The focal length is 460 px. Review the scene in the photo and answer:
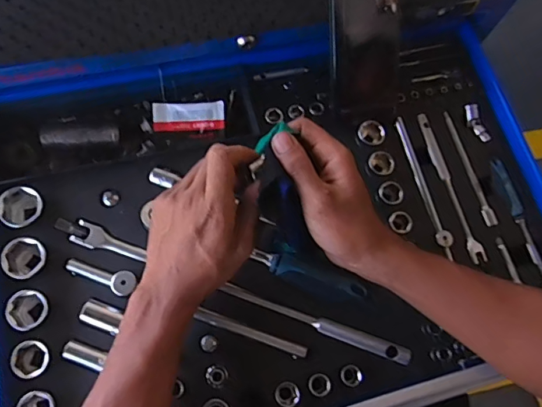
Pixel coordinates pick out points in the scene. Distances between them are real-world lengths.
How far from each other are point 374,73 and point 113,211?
1.059ft

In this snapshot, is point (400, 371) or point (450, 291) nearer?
point (450, 291)

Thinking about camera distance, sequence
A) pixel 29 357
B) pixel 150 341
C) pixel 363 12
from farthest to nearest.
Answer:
pixel 363 12 > pixel 29 357 > pixel 150 341

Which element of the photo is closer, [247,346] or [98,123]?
[247,346]

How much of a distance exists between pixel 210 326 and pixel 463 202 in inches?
12.40

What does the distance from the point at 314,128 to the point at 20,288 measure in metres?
0.313

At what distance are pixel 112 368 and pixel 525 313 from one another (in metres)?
0.340

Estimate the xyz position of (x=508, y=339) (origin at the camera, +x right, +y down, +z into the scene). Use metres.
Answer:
(0.200, 0.115, 0.391)

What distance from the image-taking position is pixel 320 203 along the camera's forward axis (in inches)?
15.07

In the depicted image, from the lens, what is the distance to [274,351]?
0.450 metres

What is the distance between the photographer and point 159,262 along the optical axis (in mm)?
401

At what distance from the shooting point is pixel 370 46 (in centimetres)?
50.8

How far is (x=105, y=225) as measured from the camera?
476mm

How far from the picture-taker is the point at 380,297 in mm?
479

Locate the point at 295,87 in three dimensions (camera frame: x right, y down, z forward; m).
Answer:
(0.029, -0.138, 0.549)

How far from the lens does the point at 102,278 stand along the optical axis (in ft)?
1.492

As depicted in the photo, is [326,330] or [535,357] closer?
[535,357]

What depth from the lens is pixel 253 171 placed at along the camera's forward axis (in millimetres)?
395

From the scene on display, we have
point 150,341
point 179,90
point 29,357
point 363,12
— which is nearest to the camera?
point 150,341

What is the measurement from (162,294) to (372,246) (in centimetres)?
18.3

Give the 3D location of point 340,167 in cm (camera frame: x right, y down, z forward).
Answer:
(5.9, -3.1, 39.9)

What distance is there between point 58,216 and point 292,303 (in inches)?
9.96

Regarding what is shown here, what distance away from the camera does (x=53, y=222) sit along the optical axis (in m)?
0.467
